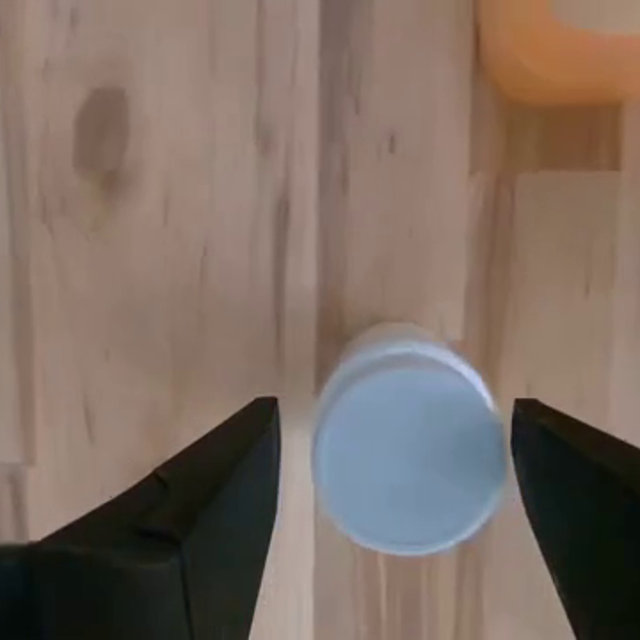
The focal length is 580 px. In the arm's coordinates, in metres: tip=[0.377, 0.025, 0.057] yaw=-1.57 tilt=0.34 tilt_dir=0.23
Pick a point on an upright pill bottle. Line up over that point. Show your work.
Upright pill bottle: pixel (408, 445)
Spot straight below the gripper: (404, 418)
Offset right in the picture ≈ 0.000 m
Offset up in the picture ≈ -0.003 m
Picture right, in the arm's axes = (cos(yaw), sin(yaw)) = (cos(-1.57), sin(-1.57)) = (0.001, -1.000)
Picture up, in the arm's axes = (-sin(yaw), cos(yaw)) = (1.000, 0.001)
Move = offset right × picture right + offset up × picture up = 0.000 × (0.001, -1.000) + (-0.003) × (1.000, 0.001) = (-0.003, 0.000) m
Goal = tip + move = (0.377, 0.025) + (-0.003, 0.000) = (0.374, 0.025) m
Length of the move = √((-0.003)² + 0.000²) = 0.003 m
Lined up already (within 0.02 m)? 0.003 < 0.02, so yes
